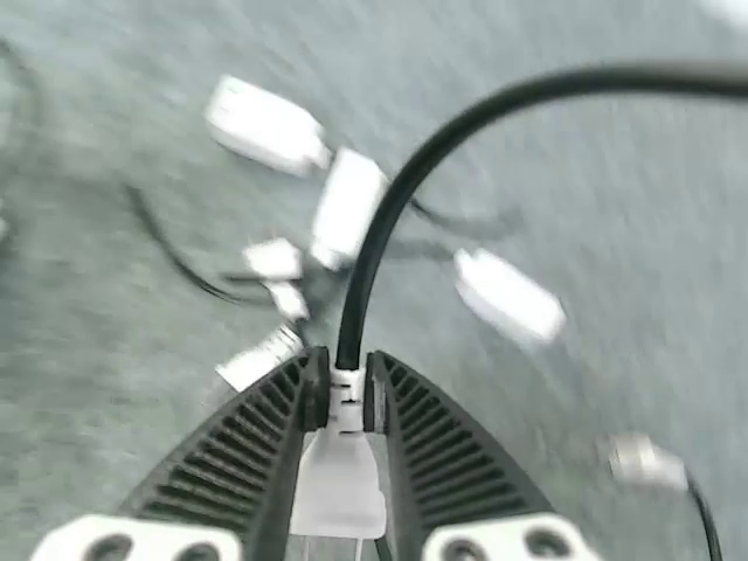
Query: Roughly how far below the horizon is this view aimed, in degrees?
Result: 70 degrees
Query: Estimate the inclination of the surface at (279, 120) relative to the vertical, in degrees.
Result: 88 degrees
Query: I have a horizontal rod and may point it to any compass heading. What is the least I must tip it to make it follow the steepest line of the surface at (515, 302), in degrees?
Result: 9 degrees
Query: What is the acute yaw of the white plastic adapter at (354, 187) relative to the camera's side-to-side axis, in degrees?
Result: 73 degrees
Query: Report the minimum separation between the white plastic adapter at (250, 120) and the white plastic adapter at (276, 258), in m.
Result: 0.036m
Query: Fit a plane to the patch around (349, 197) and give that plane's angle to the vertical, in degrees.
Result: 85 degrees
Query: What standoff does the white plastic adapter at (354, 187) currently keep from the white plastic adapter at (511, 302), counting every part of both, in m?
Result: 0.051m
